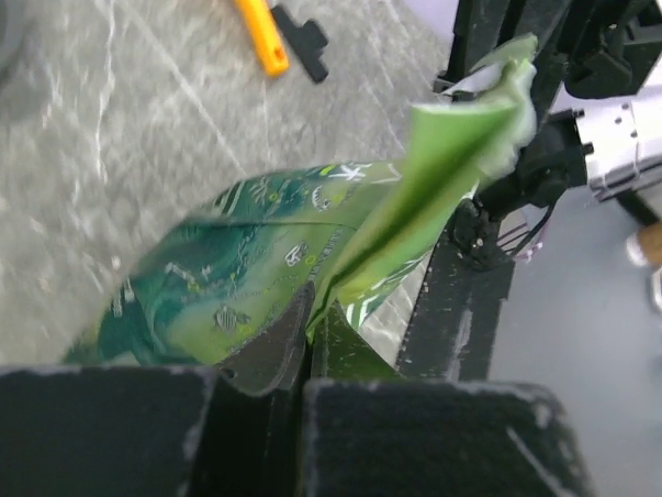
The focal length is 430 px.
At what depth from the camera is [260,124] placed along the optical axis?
0.43 meters

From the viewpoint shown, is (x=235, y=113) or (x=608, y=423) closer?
(x=235, y=113)

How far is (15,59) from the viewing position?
1.073ft

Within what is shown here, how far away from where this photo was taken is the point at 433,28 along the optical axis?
2.262 feet

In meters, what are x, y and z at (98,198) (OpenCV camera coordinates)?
(-0.177, -0.038, 0.325)

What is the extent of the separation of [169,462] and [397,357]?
410 mm

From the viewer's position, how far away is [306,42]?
0.50 m

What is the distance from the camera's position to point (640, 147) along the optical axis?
42.9cm

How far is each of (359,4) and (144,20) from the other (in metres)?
0.32

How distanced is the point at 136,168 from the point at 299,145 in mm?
166

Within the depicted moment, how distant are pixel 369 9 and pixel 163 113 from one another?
37.8 centimetres

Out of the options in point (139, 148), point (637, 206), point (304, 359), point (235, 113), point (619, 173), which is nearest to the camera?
point (304, 359)

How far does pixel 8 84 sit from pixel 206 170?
6.08 inches

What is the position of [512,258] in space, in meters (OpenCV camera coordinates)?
(0.242, 0.014, 0.570)

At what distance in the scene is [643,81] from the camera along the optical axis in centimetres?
32.6

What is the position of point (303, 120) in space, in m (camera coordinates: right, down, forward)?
(-0.030, -0.138, 0.465)

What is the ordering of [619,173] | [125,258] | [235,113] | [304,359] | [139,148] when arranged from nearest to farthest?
[304,359]
[125,258]
[139,148]
[235,113]
[619,173]

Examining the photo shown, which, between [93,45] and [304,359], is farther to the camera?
[93,45]

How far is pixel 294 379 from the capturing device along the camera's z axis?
2.94 inches

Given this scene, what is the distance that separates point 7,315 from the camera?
0.27 meters

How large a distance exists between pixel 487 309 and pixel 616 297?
34.1cm

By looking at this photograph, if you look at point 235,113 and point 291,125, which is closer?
point 235,113

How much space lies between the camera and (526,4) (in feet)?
0.73
